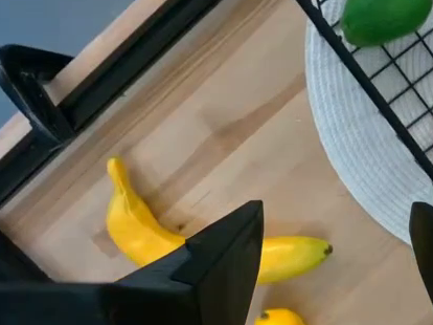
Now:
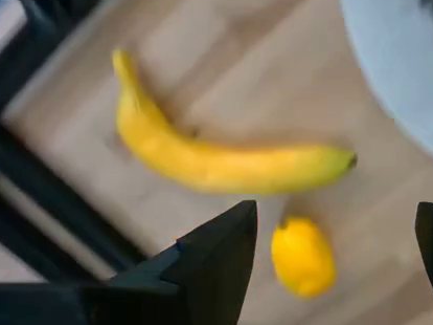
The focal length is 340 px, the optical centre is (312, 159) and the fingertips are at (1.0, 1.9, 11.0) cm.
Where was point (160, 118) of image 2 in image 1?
[147, 215]
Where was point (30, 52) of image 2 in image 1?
[30, 160]
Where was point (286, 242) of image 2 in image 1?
out of view
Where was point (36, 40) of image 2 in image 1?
[37, 146]
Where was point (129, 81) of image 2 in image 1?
[120, 182]
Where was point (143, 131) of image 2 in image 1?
[131, 227]
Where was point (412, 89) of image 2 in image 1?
[376, 182]
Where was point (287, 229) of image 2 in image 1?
[268, 318]
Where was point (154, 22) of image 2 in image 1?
[147, 131]
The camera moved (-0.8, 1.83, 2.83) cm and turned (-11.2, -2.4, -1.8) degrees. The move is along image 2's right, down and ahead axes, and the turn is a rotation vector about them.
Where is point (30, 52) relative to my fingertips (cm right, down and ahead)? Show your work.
Match in image 1: (30, 160)
Lens distortion: small
Corrected for the turn = (30, 160) rotated by (11.2, 2.4, 1.8) degrees = (49, 85)
Parallax in y = 85 - 52 = 33 px
Pixels from centre = 85 - 159 = -74 px
Depth = (focal length * move down - pixels from centre * move ahead) / parallax = (340 * 1.83 - (-74) * 2.83) / 33 = (622.2 - (-209.42)) / 33 = 831.62 / 33 = 25.2 cm
Right of the camera ~ -21.2 cm
Down from the camera ~ -8.0 cm
Offset = (right, down, depth) - fingertips = (-21.2, -8.0, 25.2) - (1.0, 1.9, 11.0) = (-22.2, -9.9, 14.2) cm
Would the fingertips close on that exact spot? no
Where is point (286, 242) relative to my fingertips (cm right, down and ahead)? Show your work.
Match in image 1: out of view, so can't triangulate
Depth ~ 25.8 cm
Right of the camera = (x - centre x) * depth / focal length = (286 - 312) * 25.8 / 340 = -2.0 cm
Down from the camera = (y - centre y) * depth / focal length = (242 - 159) * 25.8 / 340 = 6.3 cm
Offset = (right, down, depth) - fingertips = (-2.0, 6.3, 25.8) - (1.0, 1.9, 11.0) = (-3.0, 4.4, 14.8) cm
Would the fingertips close on that exact spot? no
